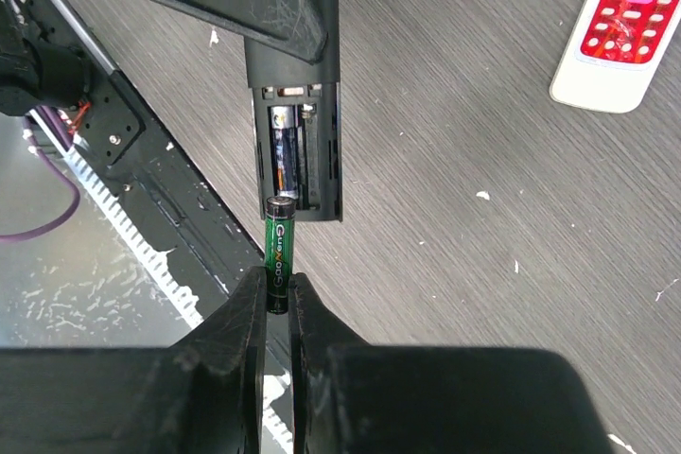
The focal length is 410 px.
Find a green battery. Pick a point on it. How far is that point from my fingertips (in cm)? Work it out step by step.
Where the fingertips would meet: pixel (278, 274), depth ≈ 14.9 cm
Green battery: pixel (280, 205), depth ≈ 13.0 cm
Forward = object depth - fingertip depth = 13.0 - 14.9 = -1.9 cm
Right of the fingertips ≈ 0.1 cm
Down from the fingertips ≈ -2.4 cm
Total distance = √(forward² + right² + down²) = √((-1.9)² + 0.1² + (-2.4)²) = 3.1 cm
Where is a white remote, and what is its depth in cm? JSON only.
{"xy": [622, 32], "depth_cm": 26.4}
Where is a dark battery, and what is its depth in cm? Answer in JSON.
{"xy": [283, 113], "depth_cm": 17.3}
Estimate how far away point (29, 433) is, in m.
0.03
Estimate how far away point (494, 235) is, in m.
0.33
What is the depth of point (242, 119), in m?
0.39
